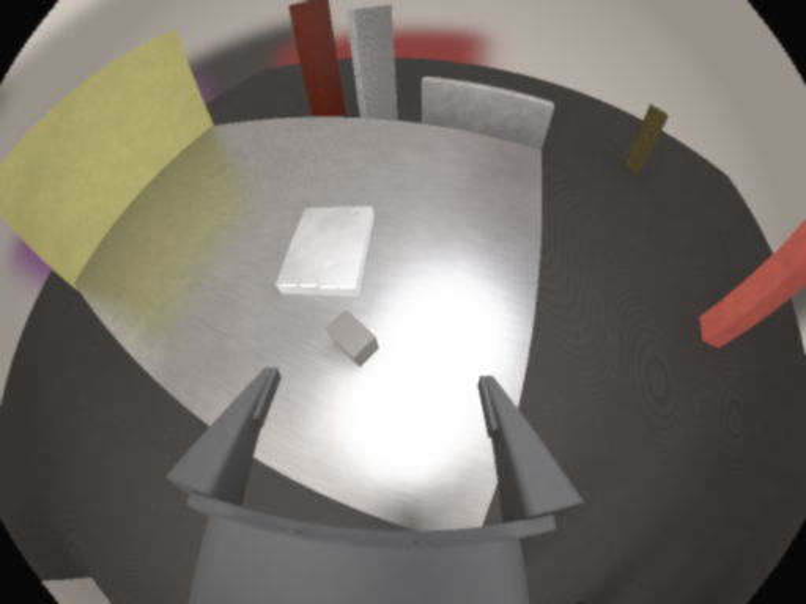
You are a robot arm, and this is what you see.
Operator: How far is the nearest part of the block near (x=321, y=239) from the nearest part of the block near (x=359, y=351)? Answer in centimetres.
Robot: About 4 centimetres
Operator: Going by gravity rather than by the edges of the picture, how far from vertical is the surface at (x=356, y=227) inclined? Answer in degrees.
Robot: About 90°
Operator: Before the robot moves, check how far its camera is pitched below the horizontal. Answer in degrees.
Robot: About 61°
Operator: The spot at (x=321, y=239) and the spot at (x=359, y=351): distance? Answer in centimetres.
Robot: About 18 centimetres
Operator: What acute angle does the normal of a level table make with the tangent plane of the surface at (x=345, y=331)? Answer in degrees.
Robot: About 90°
